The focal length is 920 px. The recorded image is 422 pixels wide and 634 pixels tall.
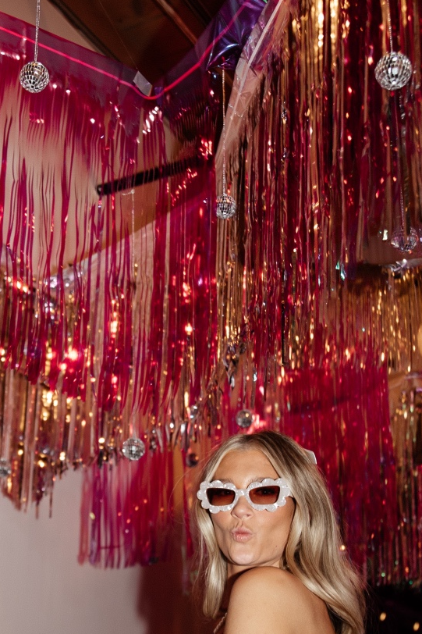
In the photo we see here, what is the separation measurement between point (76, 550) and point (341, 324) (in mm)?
1206

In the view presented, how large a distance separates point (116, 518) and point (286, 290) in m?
1.35

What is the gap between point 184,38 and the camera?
4119mm

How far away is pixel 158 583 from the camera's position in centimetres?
363

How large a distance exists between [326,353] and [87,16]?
1.82 metres

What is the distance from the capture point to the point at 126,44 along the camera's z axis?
4.18m

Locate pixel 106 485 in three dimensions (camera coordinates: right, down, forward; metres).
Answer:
(-0.38, 0.61, 3.28)

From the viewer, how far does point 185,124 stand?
2.18 metres

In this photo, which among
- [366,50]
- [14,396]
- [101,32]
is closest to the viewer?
[366,50]

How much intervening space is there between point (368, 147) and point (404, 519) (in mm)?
2059

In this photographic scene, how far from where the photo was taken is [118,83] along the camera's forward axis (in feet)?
6.73

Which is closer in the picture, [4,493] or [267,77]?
[267,77]

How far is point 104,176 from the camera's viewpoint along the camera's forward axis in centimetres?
209

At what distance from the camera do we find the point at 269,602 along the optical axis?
133cm

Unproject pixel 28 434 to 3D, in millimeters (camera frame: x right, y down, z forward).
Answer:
(-556, 357, 2756)

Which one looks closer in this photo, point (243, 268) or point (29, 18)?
point (243, 268)

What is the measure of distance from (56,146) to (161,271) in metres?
0.42

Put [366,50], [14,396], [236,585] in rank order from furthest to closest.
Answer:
[14,396] → [366,50] → [236,585]

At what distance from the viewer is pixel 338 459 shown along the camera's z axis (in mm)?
3468

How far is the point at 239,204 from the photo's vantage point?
7.17ft

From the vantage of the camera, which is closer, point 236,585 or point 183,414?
point 236,585

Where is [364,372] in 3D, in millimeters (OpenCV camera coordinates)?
(548, 206, 3353)

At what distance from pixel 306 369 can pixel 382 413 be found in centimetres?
38
